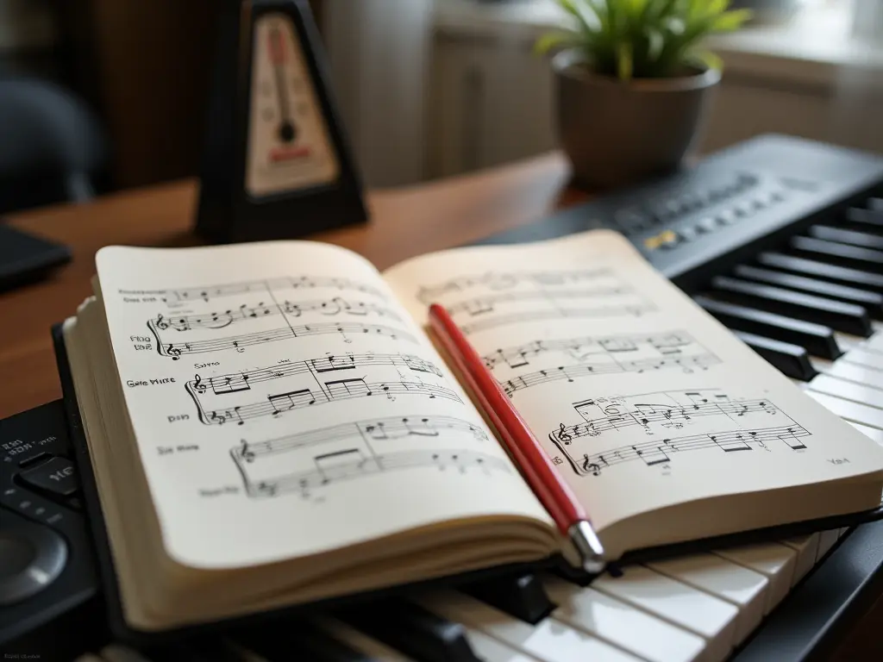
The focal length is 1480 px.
> Distance of the black piano key near <793, 304> from the lens?
0.752 m
> the depth at the spot at pixel <673, 409>?
0.579 m
> Please tell me the depth of the white piano key near <723, 585> as seen from the camera.
0.505 m
